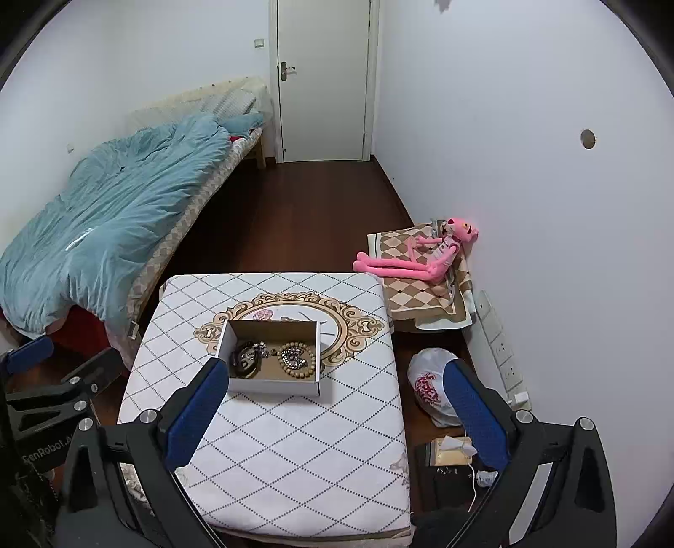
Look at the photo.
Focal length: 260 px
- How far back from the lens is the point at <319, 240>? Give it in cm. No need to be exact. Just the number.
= 148
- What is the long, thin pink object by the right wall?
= A pink stuffed toy
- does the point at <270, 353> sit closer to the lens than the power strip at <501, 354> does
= yes
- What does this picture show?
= A bedroom seen from above robot grippers, with a bed on the left, a cloth-covered table in front, and a door at the far end.
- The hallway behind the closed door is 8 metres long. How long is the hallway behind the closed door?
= The hallway is 8 metres long.
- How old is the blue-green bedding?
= Can't tell from the photo
